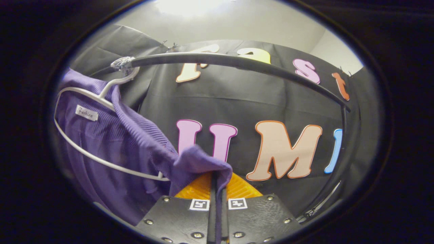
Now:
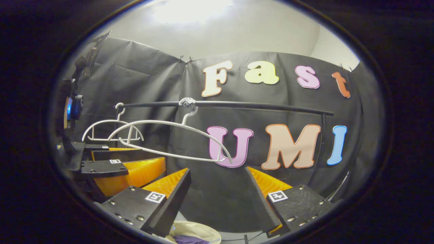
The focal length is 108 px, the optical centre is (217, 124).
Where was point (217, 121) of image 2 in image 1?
[191, 113]
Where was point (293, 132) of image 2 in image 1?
[291, 133]
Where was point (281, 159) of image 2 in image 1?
[274, 168]
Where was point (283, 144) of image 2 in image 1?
[278, 149]
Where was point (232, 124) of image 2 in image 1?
[209, 117]
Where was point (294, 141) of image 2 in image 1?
[291, 144]
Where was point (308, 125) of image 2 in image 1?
[308, 126]
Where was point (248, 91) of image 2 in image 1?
[234, 77]
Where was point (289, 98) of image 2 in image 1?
[286, 90]
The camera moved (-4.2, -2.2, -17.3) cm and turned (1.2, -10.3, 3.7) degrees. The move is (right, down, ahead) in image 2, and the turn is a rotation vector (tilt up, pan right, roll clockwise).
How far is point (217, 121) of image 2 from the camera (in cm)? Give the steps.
Match in image 1: (191, 113)
Lens distortion: small
With the camera's turn undone = (191, 113) rotated by (-1.2, 10.3, -3.7) degrees = (210, 117)
Shift in x = 210 - 217 = -7 px, too small to triangulate
Depth ≈ 70.1 cm
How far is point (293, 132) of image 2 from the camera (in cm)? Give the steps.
Match in image 1: (291, 133)
Lens distortion: too large to triangulate
Depth ≈ 49.4 cm
